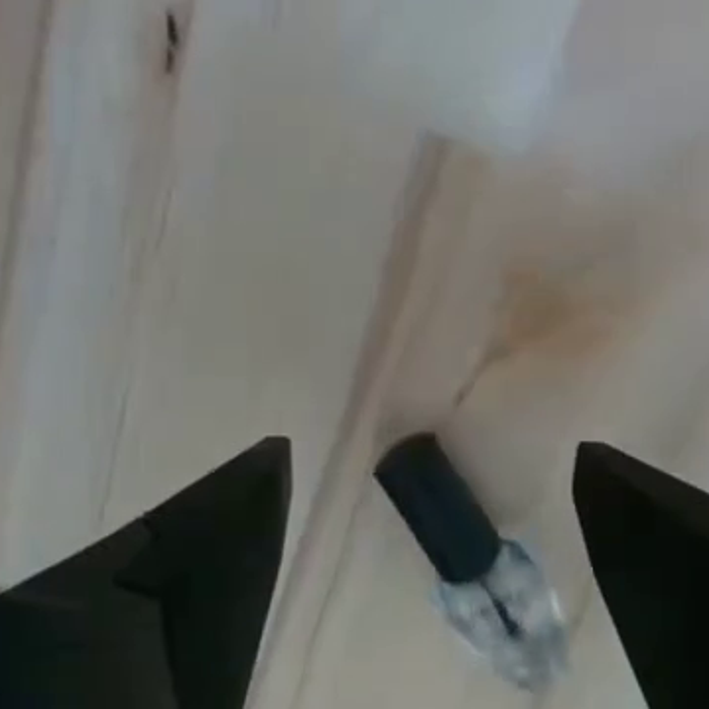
How far off is the black cap from whoever took this picture? Report lengths in meters. Return JSON. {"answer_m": 0.139}
Is my end effector aligned on the black cap inside 0.038 m? Return JSON. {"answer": true}
